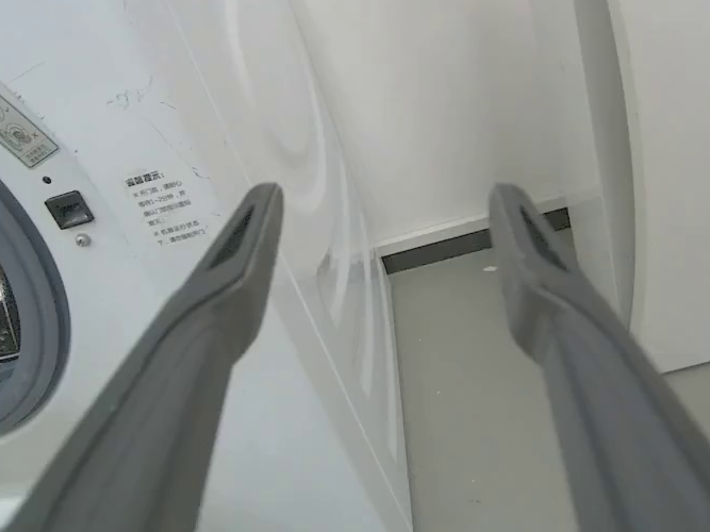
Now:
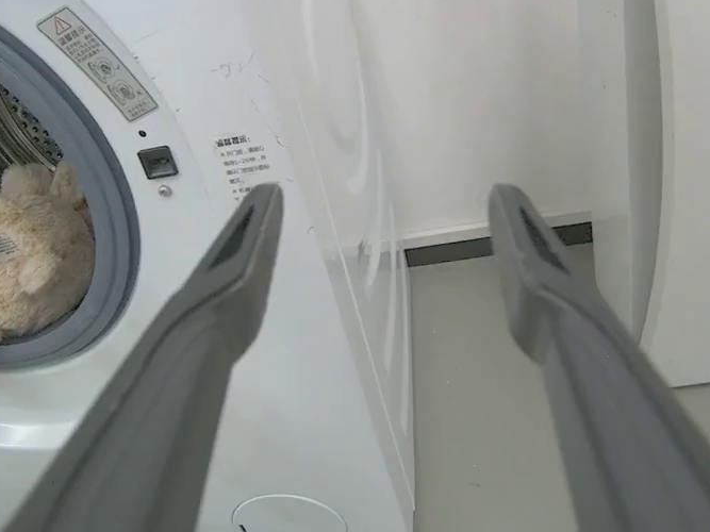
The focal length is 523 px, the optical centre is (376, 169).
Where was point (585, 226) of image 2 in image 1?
[562, 212]
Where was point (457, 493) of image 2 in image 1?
[456, 512]
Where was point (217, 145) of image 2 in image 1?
[128, 185]
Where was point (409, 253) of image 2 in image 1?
[386, 260]
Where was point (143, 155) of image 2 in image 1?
[51, 204]
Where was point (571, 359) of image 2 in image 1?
on the gripper
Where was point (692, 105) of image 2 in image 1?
[653, 80]
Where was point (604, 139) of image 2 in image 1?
[568, 124]
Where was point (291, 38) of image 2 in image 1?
[207, 54]
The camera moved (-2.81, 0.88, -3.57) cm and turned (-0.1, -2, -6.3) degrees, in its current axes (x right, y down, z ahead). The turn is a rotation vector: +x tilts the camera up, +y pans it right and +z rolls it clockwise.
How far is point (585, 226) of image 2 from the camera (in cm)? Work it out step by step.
Match in image 1: (562, 212)
Lens distortion: small
Corrected for the turn = (562, 212) rotated by (0.1, 2, 6.3) degrees = (577, 233)
Parallax in x = 577 - 585 = -8 px, too small to triangulate
Depth by eye: about 92.6 cm
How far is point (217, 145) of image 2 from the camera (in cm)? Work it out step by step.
Match in image 1: (128, 185)
Lens distortion: small
Corrected for the turn = (128, 185) rotated by (0.1, 2, 6.3) degrees = (150, 158)
Parallax in x = 150 - 217 = -67 px
Pixels from centre = 150 - 376 = -226 px
Depth = (focal length * move right - pixels from centre * move ahead) / parallax = (523 * (-2.81) - (-226) * (-3.57)) / (-67) = (-1469.63 - 806.82) / (-67) = -2276.45 / (-67) = 34.0 cm
